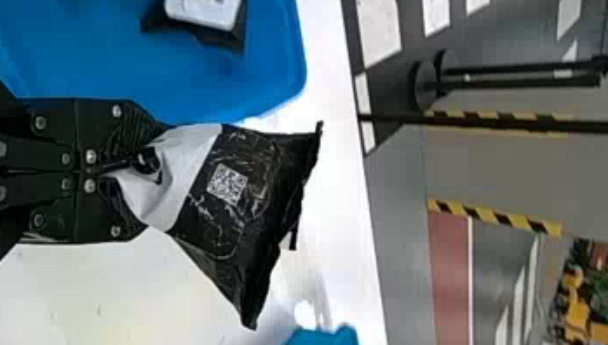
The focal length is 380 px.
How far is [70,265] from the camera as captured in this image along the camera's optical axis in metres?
0.288

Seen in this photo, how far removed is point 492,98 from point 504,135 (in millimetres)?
340

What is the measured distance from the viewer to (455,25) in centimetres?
274.6

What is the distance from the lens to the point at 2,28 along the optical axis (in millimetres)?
226

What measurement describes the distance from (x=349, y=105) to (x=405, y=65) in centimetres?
186.4

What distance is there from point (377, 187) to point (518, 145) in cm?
82.7

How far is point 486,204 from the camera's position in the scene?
247.0 cm

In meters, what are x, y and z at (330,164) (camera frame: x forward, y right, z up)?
(0.527, 0.035, 0.011)

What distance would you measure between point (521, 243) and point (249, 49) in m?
6.038

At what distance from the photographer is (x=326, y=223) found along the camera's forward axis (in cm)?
54.2

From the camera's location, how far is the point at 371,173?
2.141 meters

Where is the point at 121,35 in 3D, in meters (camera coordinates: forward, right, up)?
(0.291, -0.147, 0.110)

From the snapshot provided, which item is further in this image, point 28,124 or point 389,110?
point 389,110

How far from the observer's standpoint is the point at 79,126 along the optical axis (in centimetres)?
13.7

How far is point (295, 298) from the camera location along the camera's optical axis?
0.511 metres

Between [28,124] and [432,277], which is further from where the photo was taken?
[432,277]

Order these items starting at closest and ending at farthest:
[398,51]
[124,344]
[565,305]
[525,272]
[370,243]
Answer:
1. [124,344]
2. [370,243]
3. [398,51]
4. [525,272]
5. [565,305]

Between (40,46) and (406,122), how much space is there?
1587mm

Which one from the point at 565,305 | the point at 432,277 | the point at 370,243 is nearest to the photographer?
the point at 370,243

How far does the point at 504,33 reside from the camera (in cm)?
363.7

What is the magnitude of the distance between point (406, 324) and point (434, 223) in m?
0.792

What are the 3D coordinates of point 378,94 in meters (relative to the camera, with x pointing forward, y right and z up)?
(2.077, 0.403, 0.423)

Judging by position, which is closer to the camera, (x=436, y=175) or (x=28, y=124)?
(x=28, y=124)
